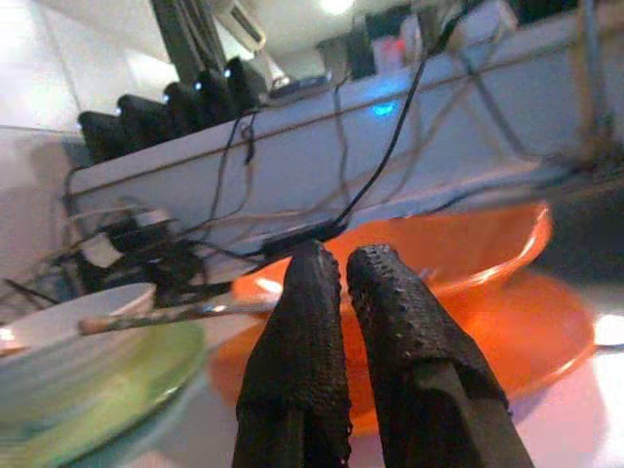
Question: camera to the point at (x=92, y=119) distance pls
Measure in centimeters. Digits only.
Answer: 70.8

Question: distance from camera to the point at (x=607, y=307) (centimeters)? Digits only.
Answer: 22.5

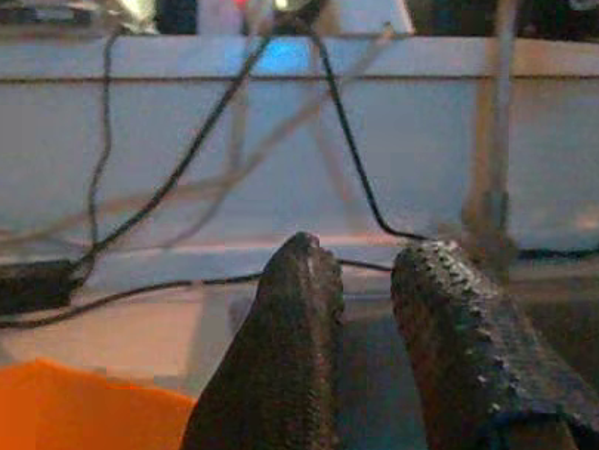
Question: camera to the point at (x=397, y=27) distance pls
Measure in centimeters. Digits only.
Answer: 51.7

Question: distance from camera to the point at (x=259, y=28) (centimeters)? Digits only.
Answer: 53.4

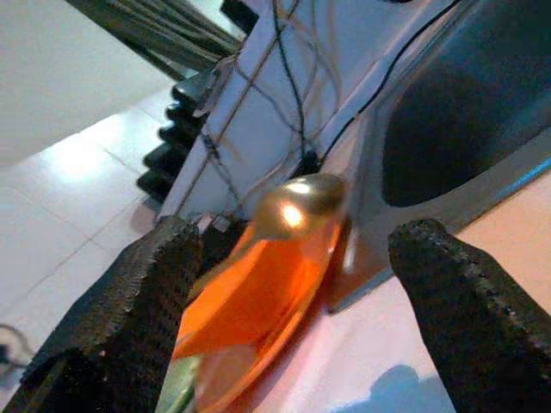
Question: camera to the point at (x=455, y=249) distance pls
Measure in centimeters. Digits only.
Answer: 7.8

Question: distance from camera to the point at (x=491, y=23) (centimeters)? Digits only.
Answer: 40.3

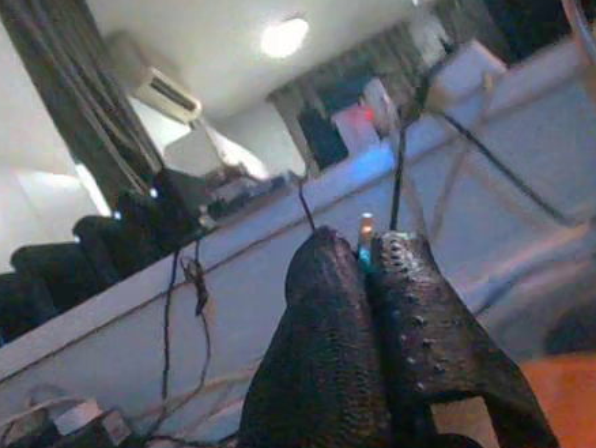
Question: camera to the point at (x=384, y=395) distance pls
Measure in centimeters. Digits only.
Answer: 6.2

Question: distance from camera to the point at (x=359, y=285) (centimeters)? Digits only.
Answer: 7.7

